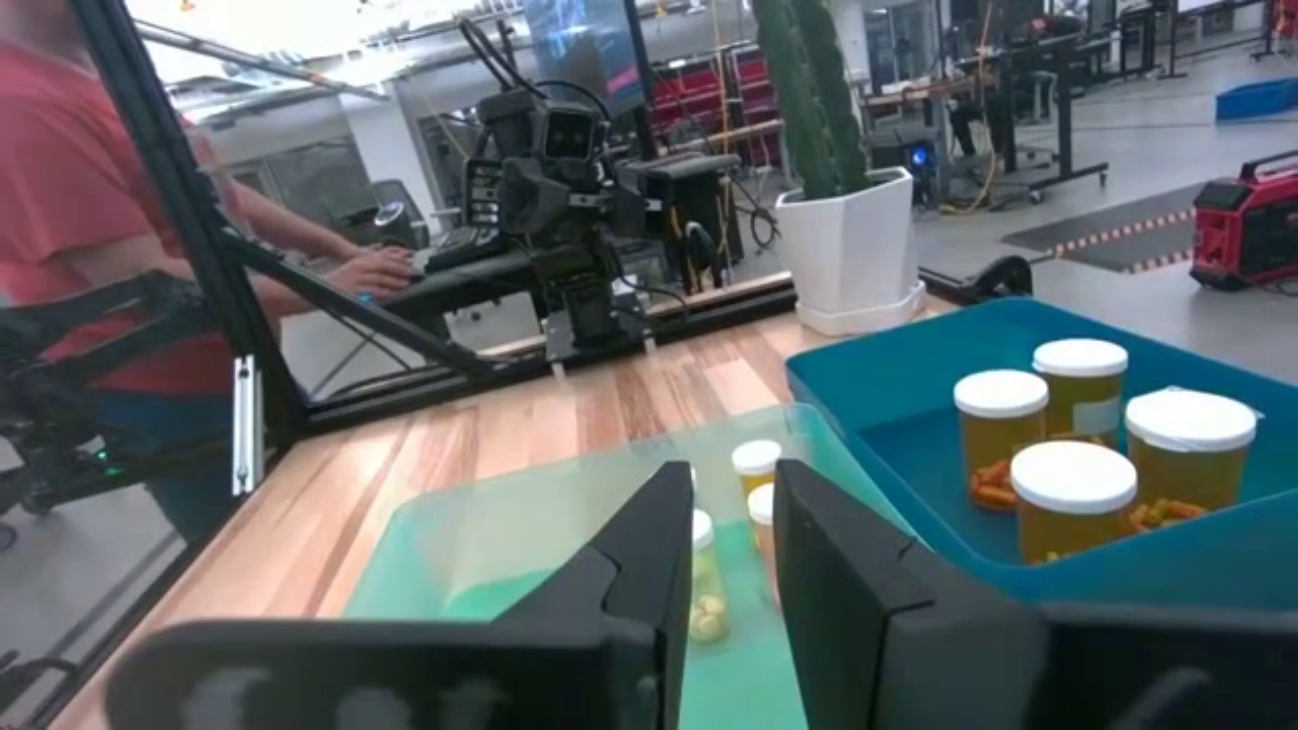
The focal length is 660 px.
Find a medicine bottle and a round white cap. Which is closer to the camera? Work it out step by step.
Medicine bottle: pixel (1002, 396), depth ≈ 34.2 cm
Round white cap: pixel (1179, 418), depth ≈ 28.8 cm
Comparison: 28.8 < 34.2
Answer: round white cap
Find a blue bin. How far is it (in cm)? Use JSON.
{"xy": [877, 382], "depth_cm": 48.5}
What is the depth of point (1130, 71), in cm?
464.4
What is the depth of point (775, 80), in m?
0.672
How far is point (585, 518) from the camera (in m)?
0.408
